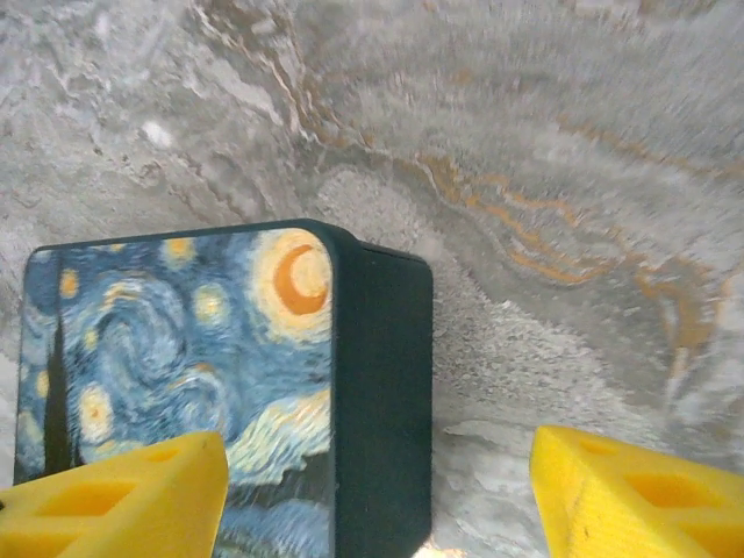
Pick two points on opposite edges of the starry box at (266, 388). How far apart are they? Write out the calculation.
True span: about 18.3 cm
Endpoints: (19, 387), (431, 389)
Span in pixels = sqrt((431 - 19)^2 + (389 - 387)^2) = 412 px
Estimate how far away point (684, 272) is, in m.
0.148
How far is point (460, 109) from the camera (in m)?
0.188
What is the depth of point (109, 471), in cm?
7.4
